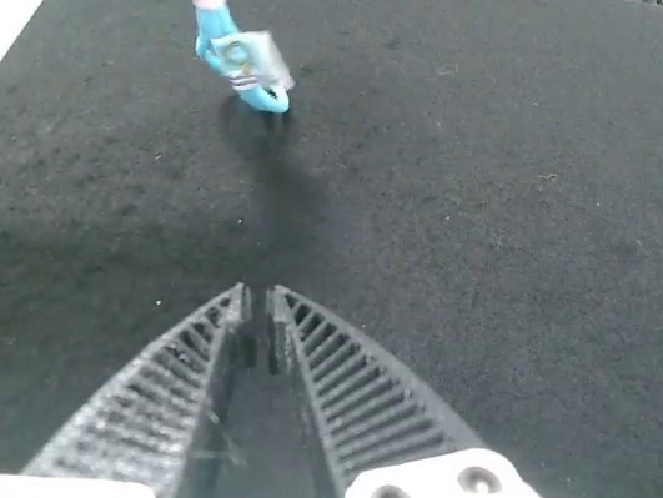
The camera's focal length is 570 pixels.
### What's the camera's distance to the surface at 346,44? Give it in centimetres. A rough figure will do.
33 cm

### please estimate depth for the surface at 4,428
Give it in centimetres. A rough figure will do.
20 cm

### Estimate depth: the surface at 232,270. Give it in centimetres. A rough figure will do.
24 cm

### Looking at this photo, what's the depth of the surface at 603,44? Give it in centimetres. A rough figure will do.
34 cm

